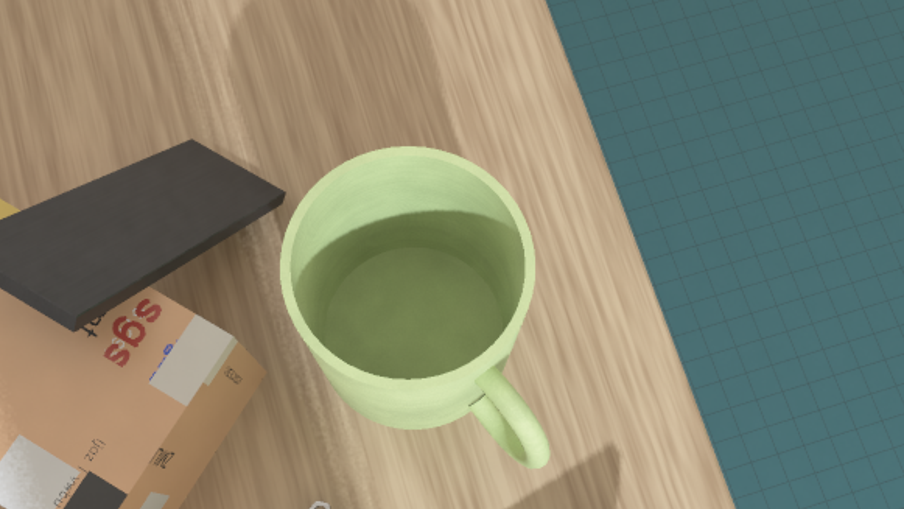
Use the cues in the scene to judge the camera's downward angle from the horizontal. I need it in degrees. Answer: Approx. 71°
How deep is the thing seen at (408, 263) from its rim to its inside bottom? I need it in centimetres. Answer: Approx. 10.6 cm
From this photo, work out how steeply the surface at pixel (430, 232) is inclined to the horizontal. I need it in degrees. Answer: Approx. 90°
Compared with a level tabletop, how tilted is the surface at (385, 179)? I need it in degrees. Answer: Approx. 90°
